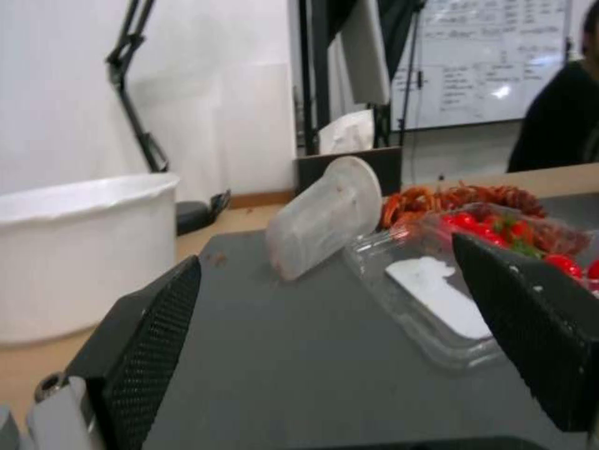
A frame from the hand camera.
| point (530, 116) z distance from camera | 1.621 meters |
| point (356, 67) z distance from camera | 1.385 meters |
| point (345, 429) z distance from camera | 0.166 meters |
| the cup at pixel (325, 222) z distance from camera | 0.340 meters |
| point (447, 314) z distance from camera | 0.246 meters |
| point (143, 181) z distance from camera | 0.436 meters |
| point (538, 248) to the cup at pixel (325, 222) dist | 0.214 meters |
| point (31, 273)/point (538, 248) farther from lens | point (538, 248) |
